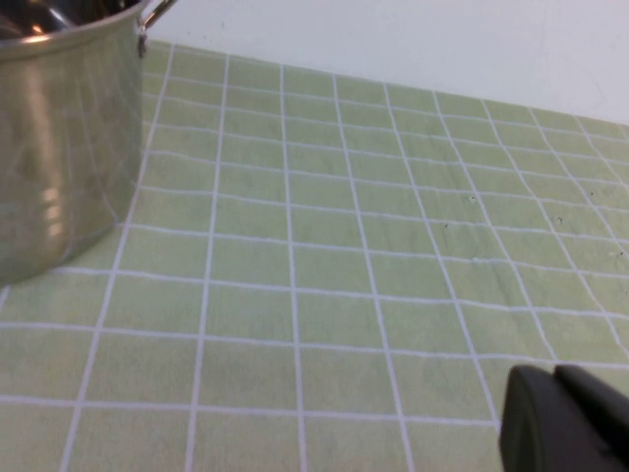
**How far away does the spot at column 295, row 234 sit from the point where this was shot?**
38.5 cm

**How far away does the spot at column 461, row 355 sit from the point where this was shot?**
33.9 cm

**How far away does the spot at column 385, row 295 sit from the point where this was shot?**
36.2 cm

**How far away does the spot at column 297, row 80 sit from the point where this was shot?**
54.1 cm

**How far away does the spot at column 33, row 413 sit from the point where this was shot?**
26.1 cm

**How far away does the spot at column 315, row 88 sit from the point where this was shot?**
53.8 cm

